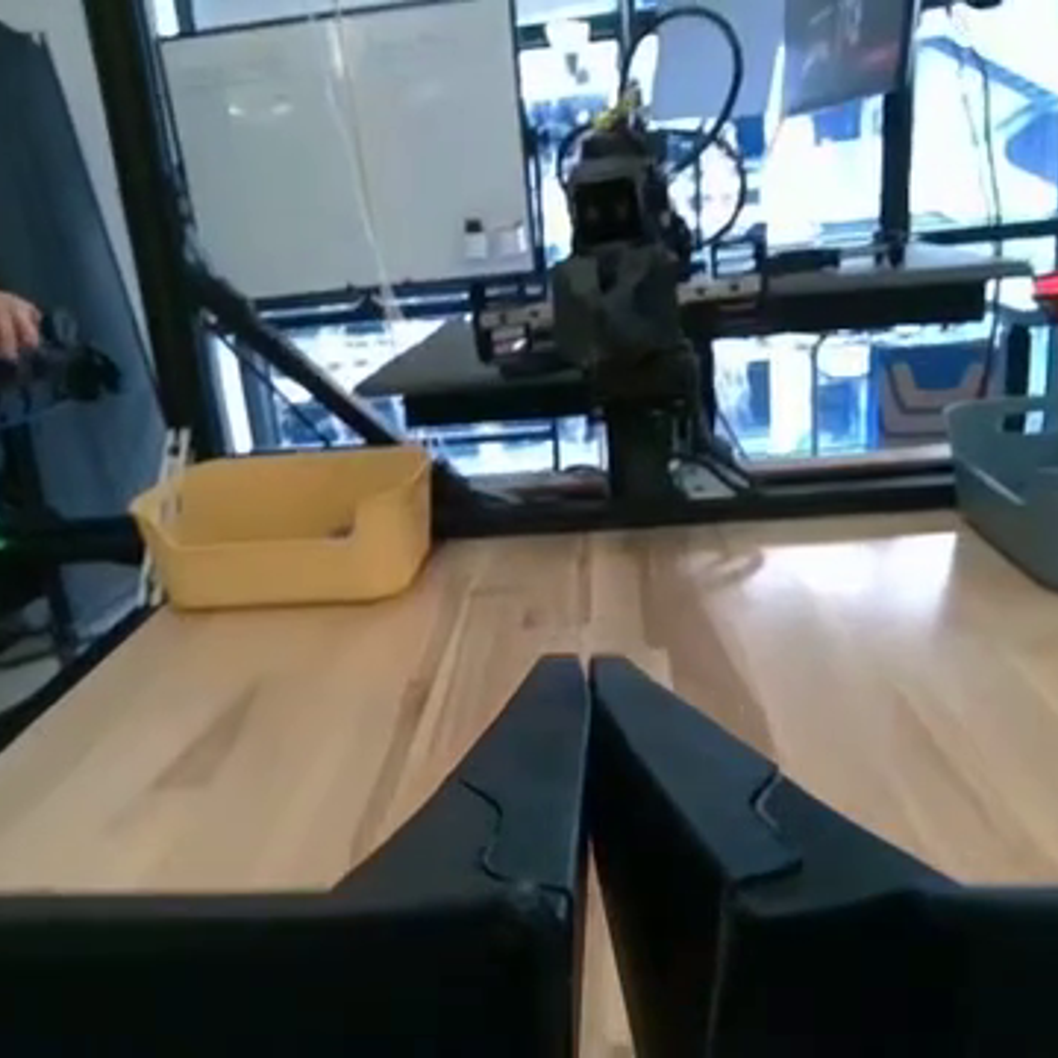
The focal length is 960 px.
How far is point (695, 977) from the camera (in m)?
0.065
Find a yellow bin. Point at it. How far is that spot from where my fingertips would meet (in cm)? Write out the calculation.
Where the fingertips would meet: pixel (596, 694), depth: about 10.9 cm
Yellow bin: pixel (280, 545), depth: about 64.7 cm
Forward = object depth - fingertip depth = 64.7 - 10.9 = 53.8 cm
Right of the fingertips: about -16.1 cm
Down from the fingertips: about -0.9 cm
Straight-line distance = sqrt(forward^2 + right^2 + down^2) = sqrt(53.8^2 + (-16.1)^2 + (-0.9)^2) = 56.2 cm
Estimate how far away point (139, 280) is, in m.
0.739
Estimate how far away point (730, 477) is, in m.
0.773
